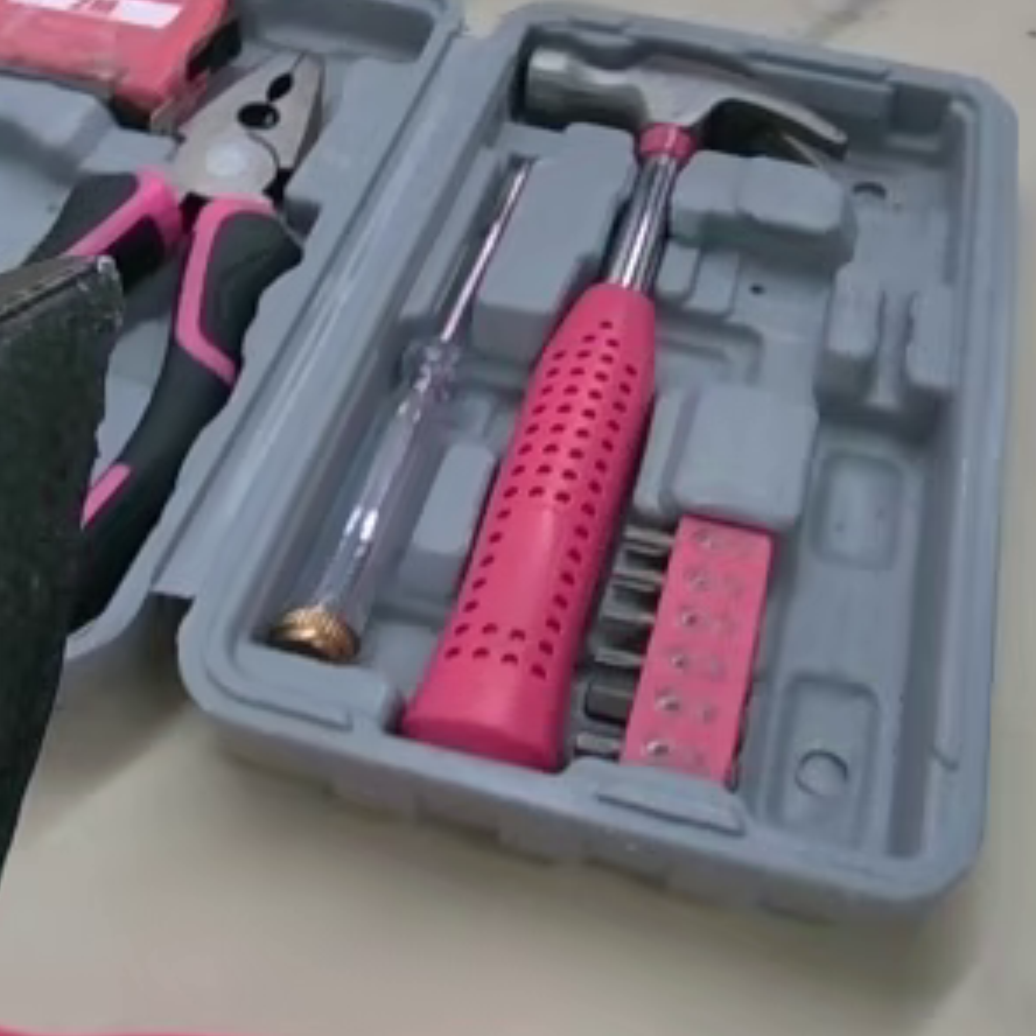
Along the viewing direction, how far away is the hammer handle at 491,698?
about 0.198 m
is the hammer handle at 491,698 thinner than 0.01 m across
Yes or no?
no
